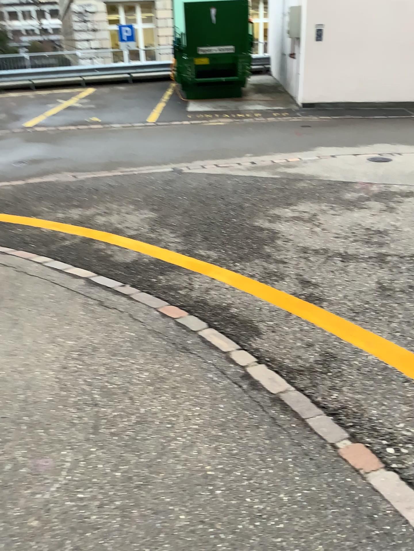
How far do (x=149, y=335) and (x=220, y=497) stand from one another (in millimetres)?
1015

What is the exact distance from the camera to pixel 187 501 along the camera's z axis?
144 cm

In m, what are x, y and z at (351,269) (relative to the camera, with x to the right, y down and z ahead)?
(0.96, 0.00, 3.02)

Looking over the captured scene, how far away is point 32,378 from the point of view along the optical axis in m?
2.03

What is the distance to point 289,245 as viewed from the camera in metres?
3.44

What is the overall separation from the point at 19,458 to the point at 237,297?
4.86ft

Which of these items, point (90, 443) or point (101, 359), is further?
point (101, 359)

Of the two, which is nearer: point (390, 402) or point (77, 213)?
point (390, 402)

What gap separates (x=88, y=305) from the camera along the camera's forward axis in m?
2.63

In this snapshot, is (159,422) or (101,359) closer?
(159,422)

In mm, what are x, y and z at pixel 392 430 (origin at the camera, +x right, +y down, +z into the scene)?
(697, 603, 1706)

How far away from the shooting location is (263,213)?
4.14m

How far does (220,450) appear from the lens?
64.1 inches

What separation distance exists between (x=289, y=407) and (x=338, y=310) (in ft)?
2.95

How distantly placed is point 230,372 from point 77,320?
0.94 meters

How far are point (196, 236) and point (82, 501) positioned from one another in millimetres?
2457

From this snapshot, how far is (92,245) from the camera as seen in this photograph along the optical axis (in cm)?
359

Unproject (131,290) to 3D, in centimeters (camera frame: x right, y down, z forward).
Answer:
(-46, 13, 281)

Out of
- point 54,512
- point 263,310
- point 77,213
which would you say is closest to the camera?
point 54,512

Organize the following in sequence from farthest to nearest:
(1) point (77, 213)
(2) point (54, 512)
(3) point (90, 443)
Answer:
(1) point (77, 213) → (3) point (90, 443) → (2) point (54, 512)

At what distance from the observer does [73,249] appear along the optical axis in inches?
138

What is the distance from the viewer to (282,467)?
60.9 inches

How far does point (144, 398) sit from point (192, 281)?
1.14m
